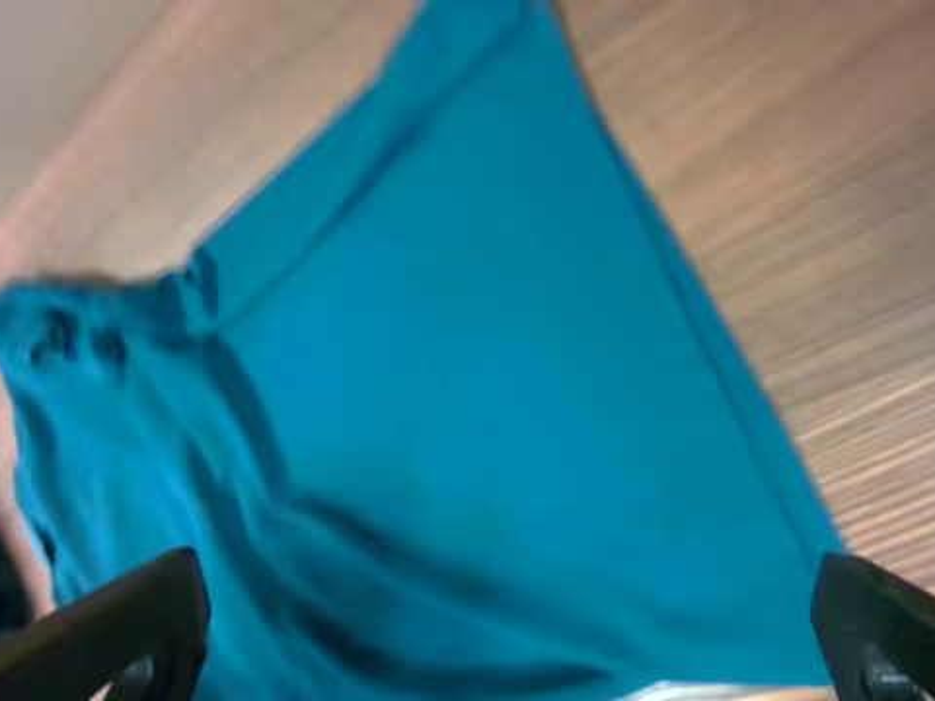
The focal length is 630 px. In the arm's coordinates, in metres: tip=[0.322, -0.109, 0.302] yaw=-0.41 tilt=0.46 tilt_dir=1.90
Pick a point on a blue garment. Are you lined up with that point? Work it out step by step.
Blue garment: pixel (423, 407)
Spot straight below the gripper: (686, 361)
Offset right in the image: about -0.185 m
Offset up in the image: about -0.042 m
Image right, in the arm's axes = (cos(yaw), sin(yaw)) = (cos(-0.41), sin(-0.41)) = (0.917, -0.399)
Image up, in the arm's axes = (-sin(yaw), cos(yaw)) = (0.399, 0.917)
Move = offset right * image right + offset up * image up = -0.185 * (0.917, -0.399) + (-0.042) * (0.399, 0.917) = (-0.186, 0.035) m
Goal = tip + move = (0.322, -0.109) + (-0.186, 0.035) = (0.136, -0.074) m
Length of the move = sqrt((-0.186)^2 + 0.035^2) = 0.189 m
Lined up (within 0.02 m)? 0.189 >= 0.02, so no
